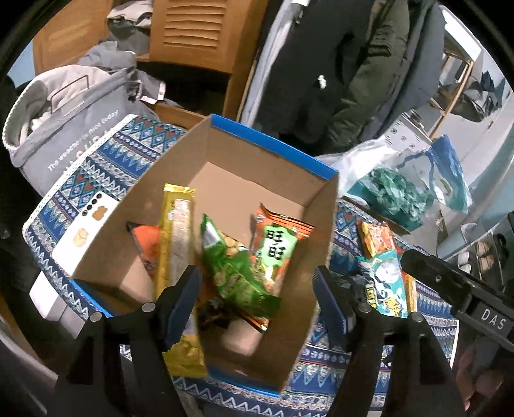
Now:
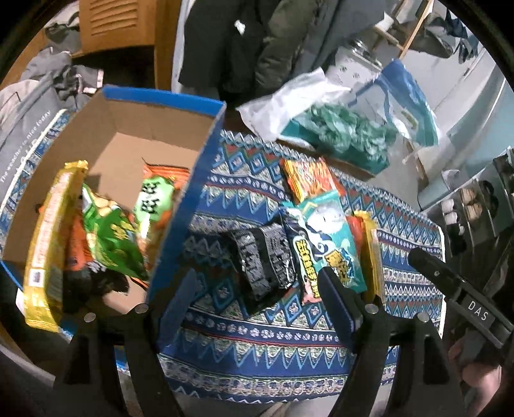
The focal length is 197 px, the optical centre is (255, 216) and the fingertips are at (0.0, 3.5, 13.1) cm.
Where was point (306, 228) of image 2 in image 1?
[374, 278]
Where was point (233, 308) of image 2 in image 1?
[324, 340]
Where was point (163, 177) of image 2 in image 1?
[284, 227]
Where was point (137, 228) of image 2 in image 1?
[263, 271]
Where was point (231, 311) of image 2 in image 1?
[322, 342]
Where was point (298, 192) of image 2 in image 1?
[371, 250]
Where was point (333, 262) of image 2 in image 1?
[390, 305]
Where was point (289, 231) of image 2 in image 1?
[364, 280]
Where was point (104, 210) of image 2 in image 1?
[231, 250]
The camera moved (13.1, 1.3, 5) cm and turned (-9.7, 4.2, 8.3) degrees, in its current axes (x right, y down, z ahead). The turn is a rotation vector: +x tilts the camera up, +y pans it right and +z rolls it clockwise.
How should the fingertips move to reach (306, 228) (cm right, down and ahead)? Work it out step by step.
In image 1: (374, 278)
Lens distortion: too large to triangulate
Depth ≈ 27.6 cm
Right of the camera = (x - centre x) · depth / focal length = (306 - 255) · 27.6 / 197 = 7.1 cm
Down from the camera = (y - centre y) · depth / focal length = (228 - 216) · 27.6 / 197 = 1.7 cm
Offset = (right, down, depth) - fingertips = (7.1, 1.7, 27.6) - (0.0, 3.5, 13.1) = (7.1, -1.8, 14.5) cm
Would closing now pinch that exact spot? no
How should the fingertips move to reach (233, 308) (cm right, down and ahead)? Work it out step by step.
In image 1: (324, 340)
Lens distortion: too large to triangulate
Depth ≈ 22.0 cm
Right of the camera ≈ -2.7 cm
Down from the camera ≈ 11.2 cm
Offset = (right, down, depth) - fingertips = (-2.7, 11.2, 22.0) - (0.0, 3.5, 13.1) = (-2.7, 7.7, 8.9) cm
Would closing now pinch that exact spot? no
